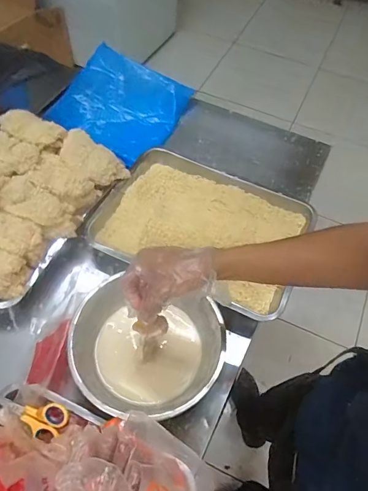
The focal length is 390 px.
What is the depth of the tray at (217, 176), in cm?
76.7
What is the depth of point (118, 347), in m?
0.577
